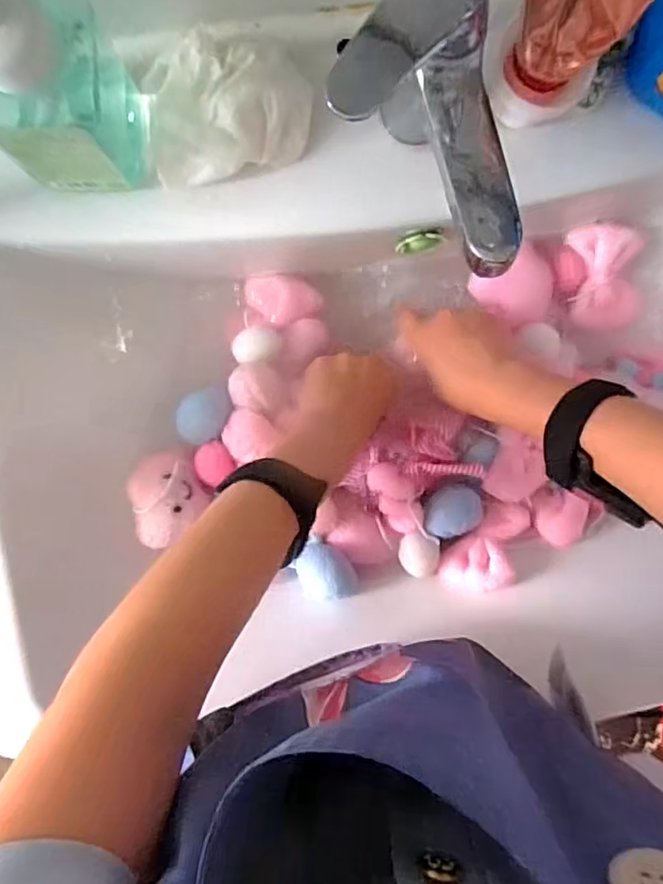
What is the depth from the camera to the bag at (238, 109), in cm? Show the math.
Edges: (141, 88), (312, 88)
True size across the view ≈ 11.0 cm
Size in pixels = 312 − 141 = 171 px
Focal length ≈ 560 px
Distance from the camera = focal length × true size / size in pixels = 560 × 11.0 / 171 = 36.0 cm
